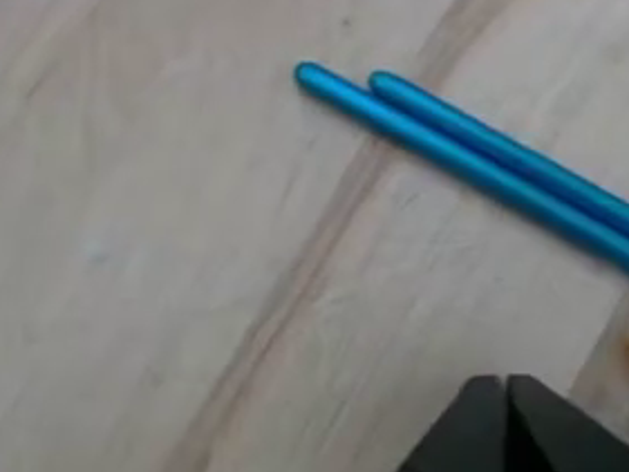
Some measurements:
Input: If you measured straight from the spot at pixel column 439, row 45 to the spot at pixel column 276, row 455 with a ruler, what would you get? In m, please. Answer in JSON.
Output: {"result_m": 0.059}
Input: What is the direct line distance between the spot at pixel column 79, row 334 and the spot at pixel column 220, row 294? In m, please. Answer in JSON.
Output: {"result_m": 0.019}
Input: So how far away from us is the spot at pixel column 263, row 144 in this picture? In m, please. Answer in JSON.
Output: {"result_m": 0.099}
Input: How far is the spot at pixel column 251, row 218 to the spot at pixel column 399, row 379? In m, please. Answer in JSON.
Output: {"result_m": 0.029}
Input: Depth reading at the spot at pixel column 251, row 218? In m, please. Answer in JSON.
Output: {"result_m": 0.098}
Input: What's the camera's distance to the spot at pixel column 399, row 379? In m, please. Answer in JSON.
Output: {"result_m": 0.094}
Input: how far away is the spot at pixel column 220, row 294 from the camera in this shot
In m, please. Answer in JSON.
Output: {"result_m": 0.098}
